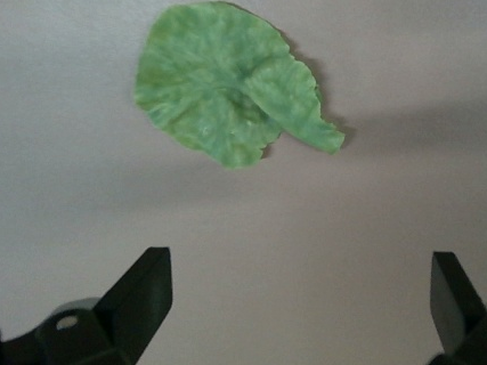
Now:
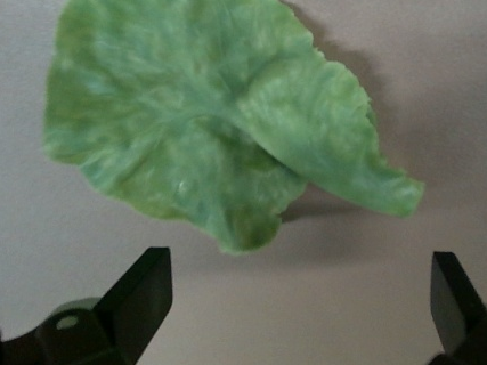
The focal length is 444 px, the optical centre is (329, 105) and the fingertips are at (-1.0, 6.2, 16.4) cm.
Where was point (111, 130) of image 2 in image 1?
[171, 90]
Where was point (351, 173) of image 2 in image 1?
[304, 124]
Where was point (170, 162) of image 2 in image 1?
[200, 115]
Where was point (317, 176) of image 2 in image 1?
[285, 125]
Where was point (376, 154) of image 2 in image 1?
[319, 114]
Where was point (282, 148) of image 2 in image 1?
[267, 107]
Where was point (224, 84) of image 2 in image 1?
[238, 70]
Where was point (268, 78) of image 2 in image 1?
[263, 67]
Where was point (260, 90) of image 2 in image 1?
[258, 74]
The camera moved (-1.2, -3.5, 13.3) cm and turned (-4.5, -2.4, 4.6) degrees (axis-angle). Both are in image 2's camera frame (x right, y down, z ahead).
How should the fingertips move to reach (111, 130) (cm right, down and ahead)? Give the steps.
In image 1: (171, 90)
Lens distortion: small
Corrected for the turn = (171, 90) rotated by (4.5, 2.4, -4.6) degrees = (189, 67)
Shift in x = 189 − 111 = 78 px
Pixels from centre = 189 − 329 = -140 px
Depth = (focal length × move right − pixels from centre × move ahead) / shift = (444 × (-1.2) − (-140) × 13.3) / 78 = (-532.8 − (-1862)) / 78 = 1329.2 / 78 = 17.0 cm
Right of the camera = (x − centre x) × depth / focal length = (111 − 329) × 17.0 / 444 = -8.3 cm
Down from the camera = (y − centre y) × depth / focal length = (130 − 105) × 17.0 / 444 = 1.0 cm
From the fingertips = (right, down, depth) − fingertips = (-8.3, 1.0, 17.0) − (-1.0, 6.2, 16.4) = (-7.3, -5.2, 0.6) cm
Is that point where the fingertips would close? no
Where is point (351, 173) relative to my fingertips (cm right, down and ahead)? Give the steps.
In image 1: (304, 124)
Lens distortion: small
Corrected for the turn = (304, 124) rotated by (4.5, 2.4, -4.6) degrees = (323, 90)
Shift in y = 90 − 173 = -83 px
Pixels from centre = 90 − 105 = -15 px
Depth = (focal length × move down − pixels from centre × move ahead) / shift = (444 × (-3.5) − (-15) × 13.3) / (-83) = (-1554 − (-199.5)) / (-83) = -1354.5 / (-83) = 16.3 cm
Right of the camera = (x − centre x) × depth / focal length = (351 − 329) × 16.3 / 444 = 0.8 cm
Down from the camera = (y − centre y) × depth / focal length = (173 − 105) × 16.3 / 444 = 2.5 cm
From the fingertips = (right, down, depth) − fingertips = (0.8, 2.5, 16.3) − (-1.0, 6.2, 16.4) = (1.8, -3.7, -0.1) cm
Is that point where the fingertips would close? no
